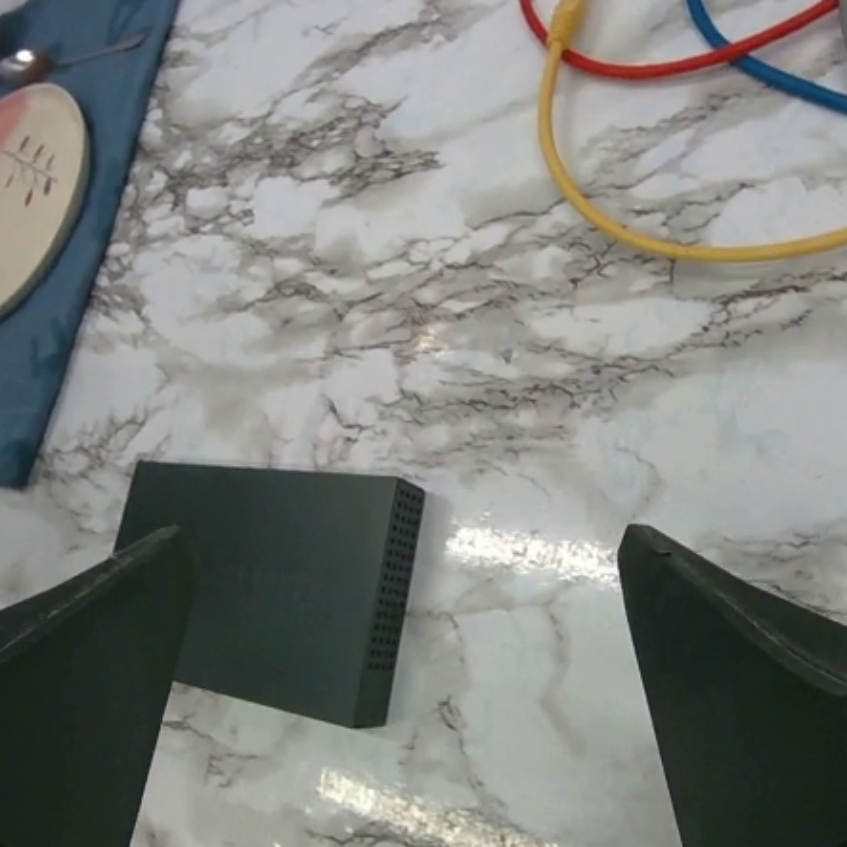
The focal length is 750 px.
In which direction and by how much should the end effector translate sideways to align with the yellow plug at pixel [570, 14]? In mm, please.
Right by 72 millimetres.
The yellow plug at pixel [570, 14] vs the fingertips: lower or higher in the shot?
Higher.
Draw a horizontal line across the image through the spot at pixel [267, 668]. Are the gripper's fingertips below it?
No.
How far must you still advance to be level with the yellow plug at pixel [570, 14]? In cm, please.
Roughly 29.5 centimetres.
